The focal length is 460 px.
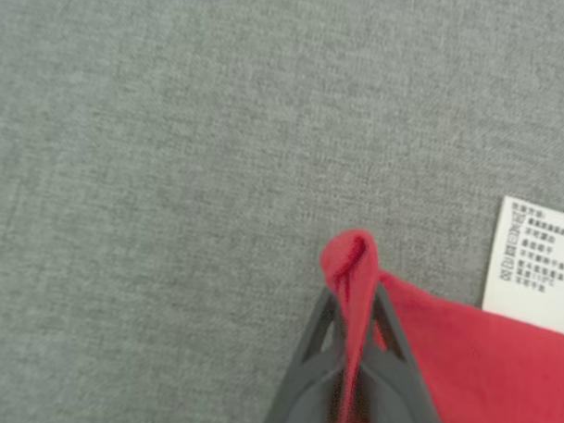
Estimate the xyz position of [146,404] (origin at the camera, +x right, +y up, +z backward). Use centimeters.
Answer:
(-2.8, -4.1, -9.6)

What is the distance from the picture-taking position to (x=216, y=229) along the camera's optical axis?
0.345 feet

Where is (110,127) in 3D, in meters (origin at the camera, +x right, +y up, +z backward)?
(-0.040, 0.019, -0.113)

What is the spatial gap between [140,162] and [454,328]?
8.1 cm

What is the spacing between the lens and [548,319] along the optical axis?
98mm

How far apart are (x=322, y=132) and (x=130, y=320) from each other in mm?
61

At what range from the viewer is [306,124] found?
0.112 meters

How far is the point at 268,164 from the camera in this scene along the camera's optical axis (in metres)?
0.109

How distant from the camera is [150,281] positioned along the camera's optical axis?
0.335 feet

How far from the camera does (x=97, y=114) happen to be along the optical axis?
0.372ft

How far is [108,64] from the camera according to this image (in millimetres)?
118

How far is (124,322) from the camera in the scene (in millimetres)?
100

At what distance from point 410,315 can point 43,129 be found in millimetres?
94

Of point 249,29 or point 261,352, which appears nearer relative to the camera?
point 261,352

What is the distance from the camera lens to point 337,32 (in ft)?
0.395

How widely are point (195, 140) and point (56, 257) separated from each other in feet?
0.131

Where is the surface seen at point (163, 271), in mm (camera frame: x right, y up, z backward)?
(-26, -13, -103)

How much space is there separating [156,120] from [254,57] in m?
0.029

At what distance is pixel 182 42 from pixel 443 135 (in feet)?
0.227

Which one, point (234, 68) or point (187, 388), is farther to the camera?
point (234, 68)
